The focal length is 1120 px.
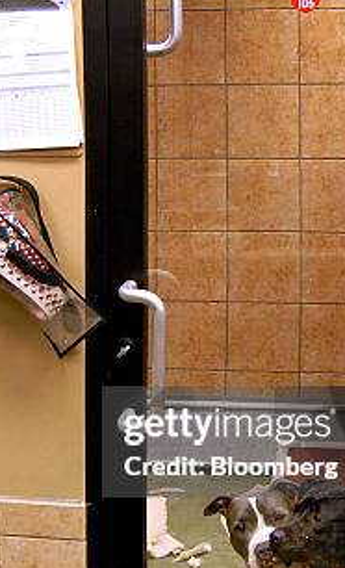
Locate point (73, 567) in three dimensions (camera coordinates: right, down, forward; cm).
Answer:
(-20, 57, 231)

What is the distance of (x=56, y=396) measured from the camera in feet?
7.52

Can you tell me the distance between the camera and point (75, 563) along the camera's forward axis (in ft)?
7.57

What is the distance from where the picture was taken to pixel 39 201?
2264 millimetres

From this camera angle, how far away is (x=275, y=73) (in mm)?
2178

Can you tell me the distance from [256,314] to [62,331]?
0.39 m

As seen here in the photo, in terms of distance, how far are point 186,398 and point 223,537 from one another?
0.29 metres

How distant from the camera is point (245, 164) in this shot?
7.30 ft

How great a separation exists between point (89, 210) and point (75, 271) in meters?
0.13

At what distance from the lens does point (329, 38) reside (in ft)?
7.03

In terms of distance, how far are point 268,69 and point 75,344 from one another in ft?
2.18

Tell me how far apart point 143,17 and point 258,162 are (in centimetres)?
36

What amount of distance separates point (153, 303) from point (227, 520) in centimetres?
47

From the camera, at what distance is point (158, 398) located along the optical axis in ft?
7.42

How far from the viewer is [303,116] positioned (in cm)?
220

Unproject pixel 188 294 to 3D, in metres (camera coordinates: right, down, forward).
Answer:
(0.03, 0.02, 2.26)

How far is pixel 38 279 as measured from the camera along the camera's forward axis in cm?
218

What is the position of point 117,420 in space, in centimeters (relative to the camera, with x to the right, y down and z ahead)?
(-11, 27, 228)
